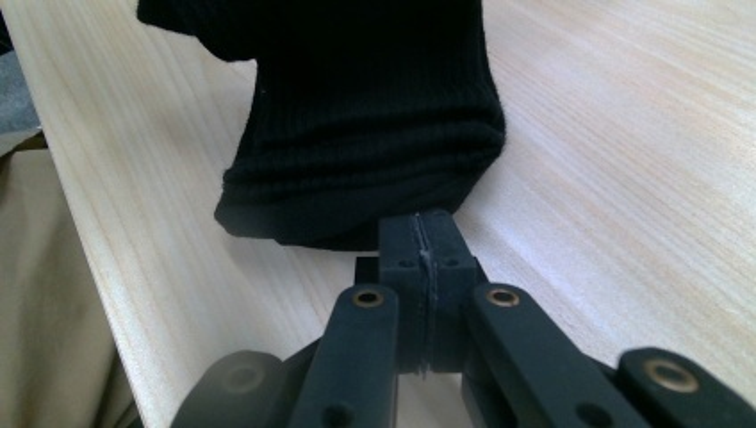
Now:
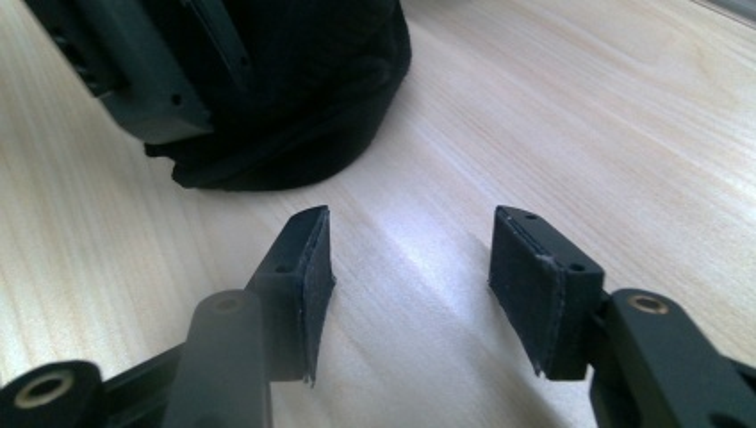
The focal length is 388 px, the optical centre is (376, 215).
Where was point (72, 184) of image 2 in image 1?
[131, 115]
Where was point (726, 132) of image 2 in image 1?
[730, 47]
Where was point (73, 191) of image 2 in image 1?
[133, 121]
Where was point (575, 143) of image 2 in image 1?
[580, 63]
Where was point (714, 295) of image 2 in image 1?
[703, 185]
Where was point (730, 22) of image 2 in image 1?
out of view
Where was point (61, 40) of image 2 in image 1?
moved
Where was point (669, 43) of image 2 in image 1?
out of view
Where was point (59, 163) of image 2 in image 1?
[119, 98]
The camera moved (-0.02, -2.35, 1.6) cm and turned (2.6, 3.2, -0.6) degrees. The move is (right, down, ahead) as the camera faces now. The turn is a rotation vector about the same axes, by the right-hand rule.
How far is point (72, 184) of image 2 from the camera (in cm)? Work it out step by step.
Same point in image 1: (131, 115)
Lens distortion: small
Without the rotation = (131, 115) rotated by (-2.6, -3.2, 0.6) degrees = (104, 127)
Parallax in y = 127 - 184 = -57 px
Pixels from centre = 127 - 215 = -88 px
Depth = (focal length × move down - pixels from centre × move ahead) / parallax = (388 × (-2.35) - (-88) × 1.6) / (-57) = (-911.8 - (-140.8)) / (-57) = -771 / (-57) = 13.5 cm
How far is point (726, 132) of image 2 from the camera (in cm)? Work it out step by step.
Same point in image 1: (730, 47)
Lens distortion: small
Without the rotation = (730, 47) rotated by (-2.6, -3.2, 0.6) degrees = (688, 78)
Parallax in y = 78 - 132 = -54 px
Pixels from centre = 78 - 215 = -137 px
Depth = (focal length × move down - pixels from centre × move ahead) / parallax = (388 × (-2.35) - (-137) × 1.6) / (-54) = (-911.8 - (-219.2)) / (-54) = -692.6 / (-54) = 12.8 cm
